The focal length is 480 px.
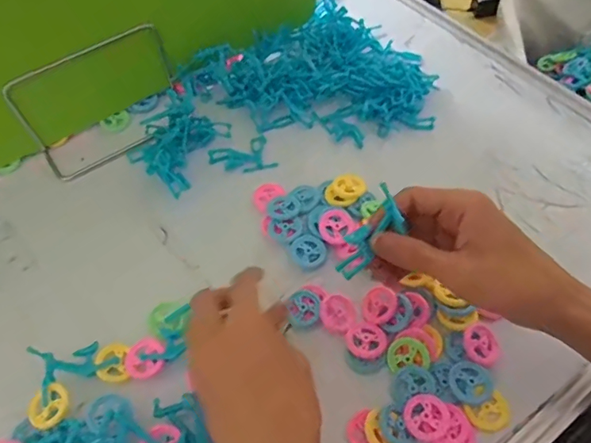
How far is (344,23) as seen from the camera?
54.1cm

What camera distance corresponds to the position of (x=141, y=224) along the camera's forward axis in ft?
1.41

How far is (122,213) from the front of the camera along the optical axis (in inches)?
17.18

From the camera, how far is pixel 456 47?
21.47 inches

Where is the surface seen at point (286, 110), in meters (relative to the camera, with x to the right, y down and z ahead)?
(-0.009, -0.112, 0.488)

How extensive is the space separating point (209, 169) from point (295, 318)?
17.2 centimetres

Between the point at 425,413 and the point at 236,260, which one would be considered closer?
the point at 425,413

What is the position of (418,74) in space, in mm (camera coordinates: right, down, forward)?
(124, -150, 495)

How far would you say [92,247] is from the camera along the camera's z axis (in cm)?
41.7

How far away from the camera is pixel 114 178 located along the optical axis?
0.46m

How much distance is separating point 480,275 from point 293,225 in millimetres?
174

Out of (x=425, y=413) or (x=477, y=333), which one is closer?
(x=425, y=413)

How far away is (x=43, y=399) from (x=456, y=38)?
1.755ft

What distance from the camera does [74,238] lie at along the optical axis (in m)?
0.42

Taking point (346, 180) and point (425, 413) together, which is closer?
point (425, 413)

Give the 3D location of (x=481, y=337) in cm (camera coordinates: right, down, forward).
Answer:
(13.5, 8.5, 35.2)

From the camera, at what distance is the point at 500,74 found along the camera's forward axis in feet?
1.72

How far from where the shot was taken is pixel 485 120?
485 millimetres

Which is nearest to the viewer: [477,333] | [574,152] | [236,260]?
[477,333]

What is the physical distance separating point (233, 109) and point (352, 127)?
121 mm

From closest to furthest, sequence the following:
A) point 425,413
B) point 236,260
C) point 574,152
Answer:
point 425,413
point 236,260
point 574,152

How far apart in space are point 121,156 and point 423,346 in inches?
12.92

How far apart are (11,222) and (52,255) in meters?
0.06
